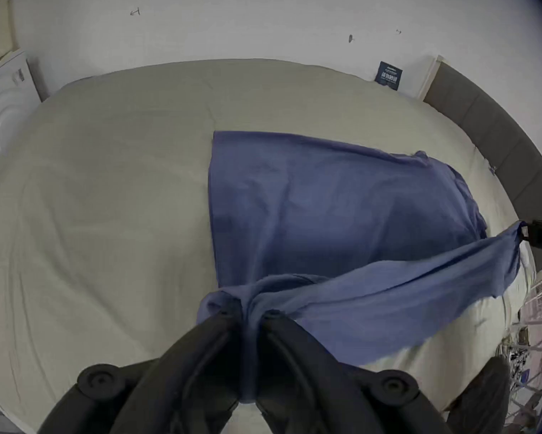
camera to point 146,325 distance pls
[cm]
15.2 cm
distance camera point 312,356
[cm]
6.2 cm
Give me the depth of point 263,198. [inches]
9.8 in
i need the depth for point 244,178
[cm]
26.4 cm
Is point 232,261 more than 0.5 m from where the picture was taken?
No
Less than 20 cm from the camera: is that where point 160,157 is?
No
